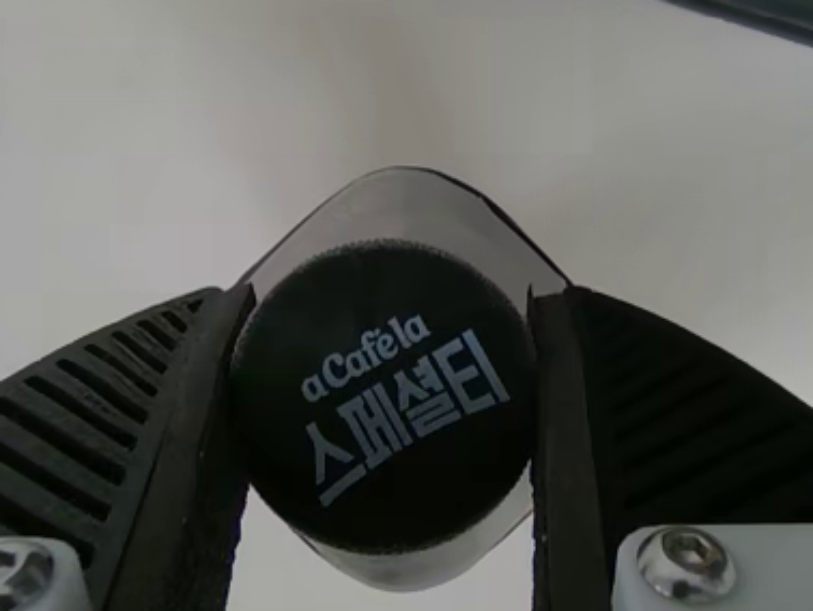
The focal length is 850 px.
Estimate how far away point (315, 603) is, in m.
0.28
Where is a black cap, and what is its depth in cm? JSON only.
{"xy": [383, 366], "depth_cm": 9.6}
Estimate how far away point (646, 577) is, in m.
0.06
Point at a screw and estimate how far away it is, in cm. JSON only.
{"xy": [7, 579], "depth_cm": 6.1}
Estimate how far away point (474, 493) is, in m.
0.10
